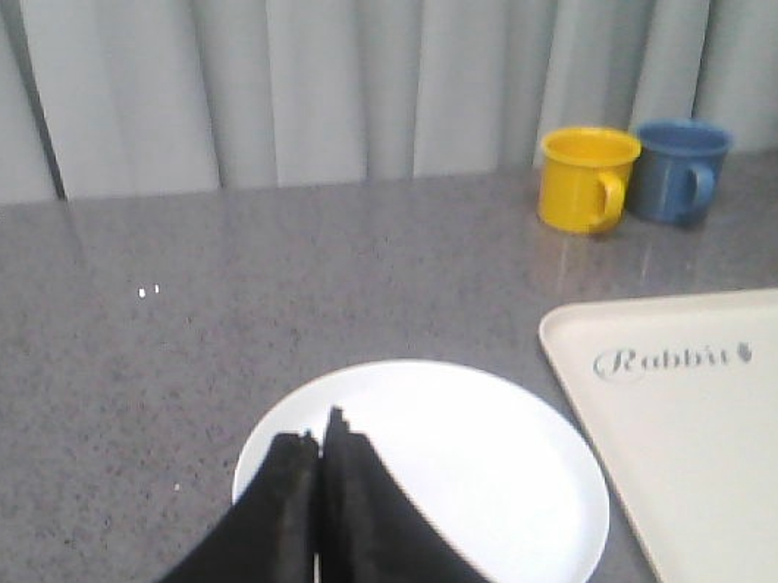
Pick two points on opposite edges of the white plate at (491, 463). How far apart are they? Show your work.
Real size: about 18.5 cm
Edges: (279, 404), (607, 531)
Apparent size = sqrt((607 - 279)^2 + (531 - 404)^2) = 352 px
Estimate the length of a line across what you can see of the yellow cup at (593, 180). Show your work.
Real size: about 6.6 cm
Edges: (542, 177), (627, 182)
Apparent size = sqrt((627 - 542)^2 + (182 - 177)^2) = 85 px
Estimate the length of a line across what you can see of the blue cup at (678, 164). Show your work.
Real size: about 9.1 cm
Edges: (670, 222), (686, 119)
Apparent size = sqrt((686 - 670)^2 + (222 - 119)^2) = 104 px
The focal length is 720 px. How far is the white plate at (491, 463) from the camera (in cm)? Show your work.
Distance = focal length * real size / apparent size = 720 * 18.5 / 352 = 37.8 cm
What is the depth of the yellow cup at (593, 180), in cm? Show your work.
Distance = focal length * real size / apparent size = 720 * 6.6 / 85 = 55.9 cm
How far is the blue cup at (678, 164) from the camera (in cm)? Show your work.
Distance = focal length * real size / apparent size = 720 * 9.1 / 104 = 63.0 cm
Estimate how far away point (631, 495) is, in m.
0.370
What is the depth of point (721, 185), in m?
0.655
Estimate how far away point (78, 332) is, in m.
0.528
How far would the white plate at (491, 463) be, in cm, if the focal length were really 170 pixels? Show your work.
Distance = focal length * real size / apparent size = 170 * 18.5 / 352 = 8.9 cm
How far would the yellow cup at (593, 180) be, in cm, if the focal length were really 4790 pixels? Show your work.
Distance = focal length * real size / apparent size = 4790 * 6.6 / 85 = 371.9 cm
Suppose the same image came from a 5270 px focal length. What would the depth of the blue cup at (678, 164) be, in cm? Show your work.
Distance = focal length * real size / apparent size = 5270 * 9.1 / 104 = 461.1 cm
